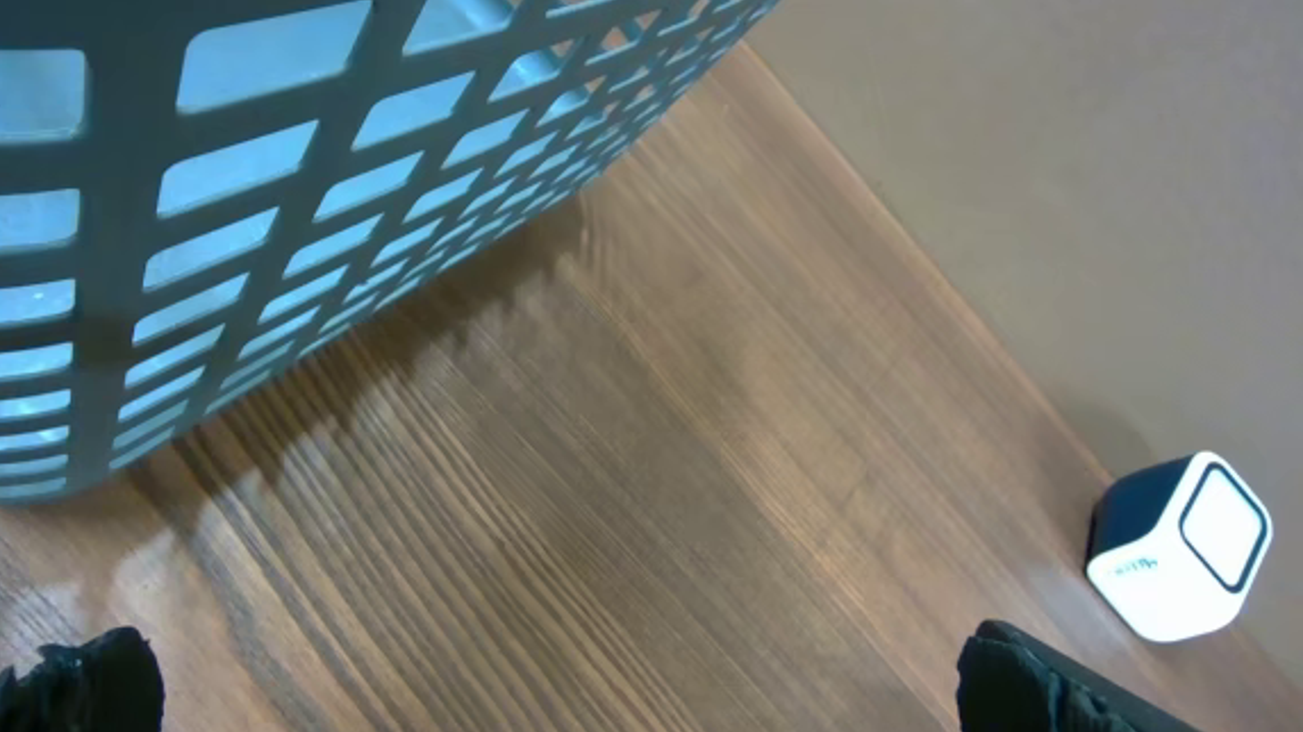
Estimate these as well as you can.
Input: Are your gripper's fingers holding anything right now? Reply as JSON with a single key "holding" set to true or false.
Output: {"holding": false}
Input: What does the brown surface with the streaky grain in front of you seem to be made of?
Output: It seems to be made of wood.
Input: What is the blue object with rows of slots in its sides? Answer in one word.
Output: Basket
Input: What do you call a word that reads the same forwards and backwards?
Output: A word that reads the same forwards and backwards is called a palindrome.
Input: From this vantage point, how far off is the item located at (1181, 549)? Tell me briefly.
Output: About 52.5 cm from the camera.
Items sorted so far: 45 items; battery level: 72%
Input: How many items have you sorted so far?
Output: I have sorted 45 items so far.
Input: Grasp planning: width of the item located at (1181, 549)? Tell me briefly.
Output: Just about 13.8 cm.
